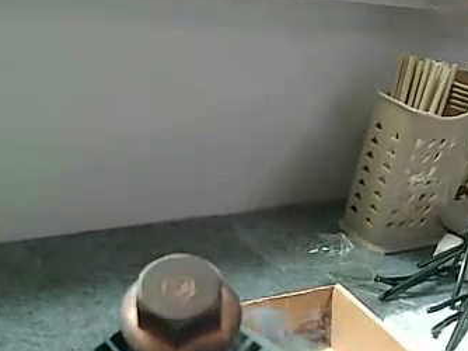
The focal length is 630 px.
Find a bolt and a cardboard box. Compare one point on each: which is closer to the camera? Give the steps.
Bolt: at (181, 285), depth ≈ 11.6 cm
Cardboard box: at (321, 323), depth ≈ 51.9 cm
Compare the depths: 11.6 < 51.9
Closer: bolt
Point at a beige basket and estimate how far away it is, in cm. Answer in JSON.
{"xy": [423, 159], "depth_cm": 61.9}
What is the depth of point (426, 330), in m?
0.561
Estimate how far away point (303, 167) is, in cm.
71.9
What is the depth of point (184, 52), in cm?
56.4
